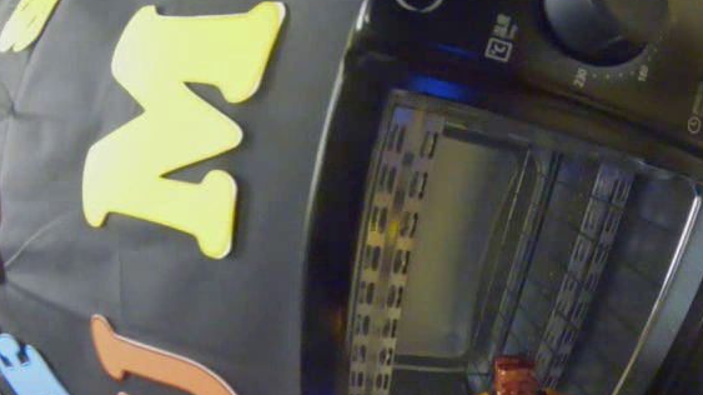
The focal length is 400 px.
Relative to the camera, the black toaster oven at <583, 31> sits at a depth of 9 cm.
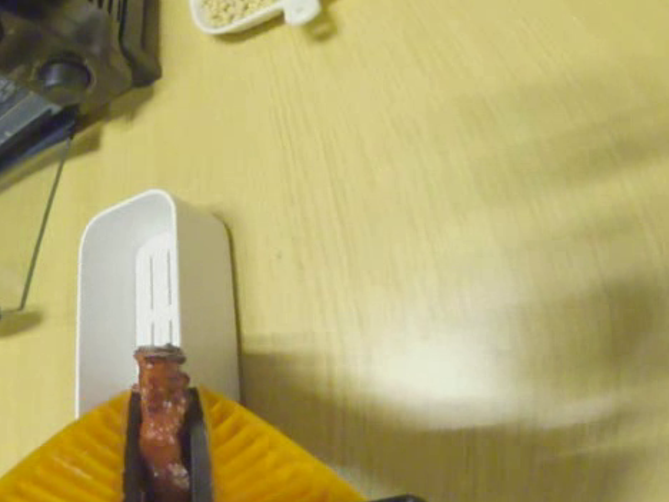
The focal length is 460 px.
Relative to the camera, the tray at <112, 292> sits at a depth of 23 cm.
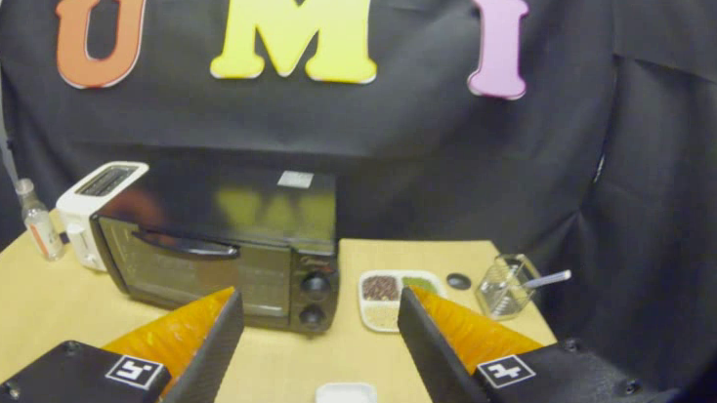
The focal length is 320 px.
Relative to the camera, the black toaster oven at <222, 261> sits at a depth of 36 cm.
